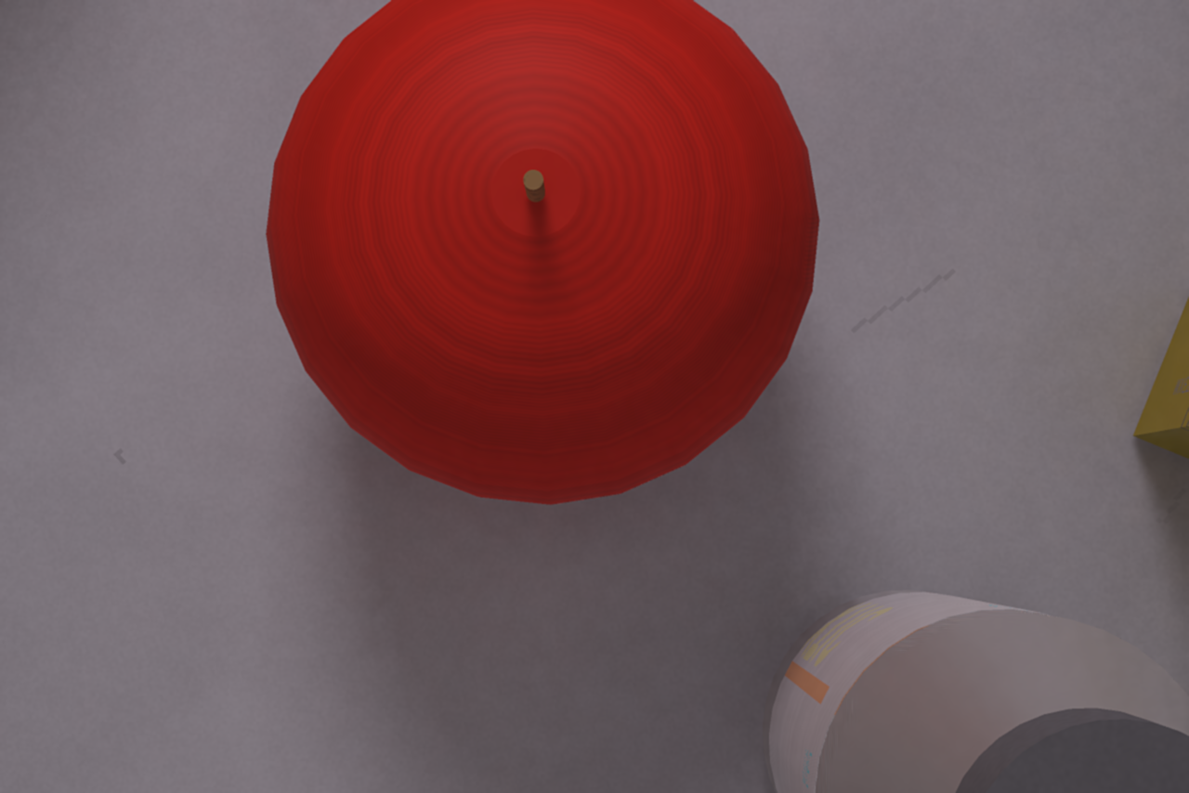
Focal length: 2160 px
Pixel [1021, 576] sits 350 millimeters from the camera.
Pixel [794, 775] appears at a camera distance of 290 millimeters.
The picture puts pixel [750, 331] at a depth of 294 millimeters.
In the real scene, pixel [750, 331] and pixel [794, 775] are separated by 60 millimeters, point to point.
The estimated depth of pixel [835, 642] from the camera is 307 millimeters.
